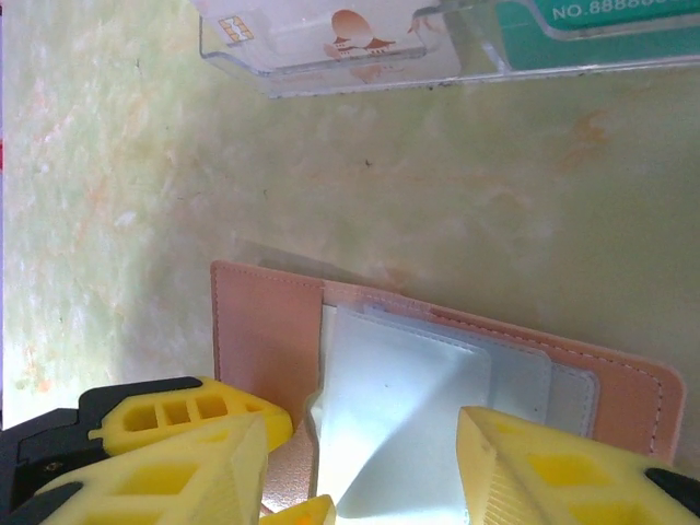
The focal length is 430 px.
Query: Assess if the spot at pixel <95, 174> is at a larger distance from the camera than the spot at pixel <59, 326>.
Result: No
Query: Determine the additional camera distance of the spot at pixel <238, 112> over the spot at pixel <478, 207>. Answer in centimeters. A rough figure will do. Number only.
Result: 7
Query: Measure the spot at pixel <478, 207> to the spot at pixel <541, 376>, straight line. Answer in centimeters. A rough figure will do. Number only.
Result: 5
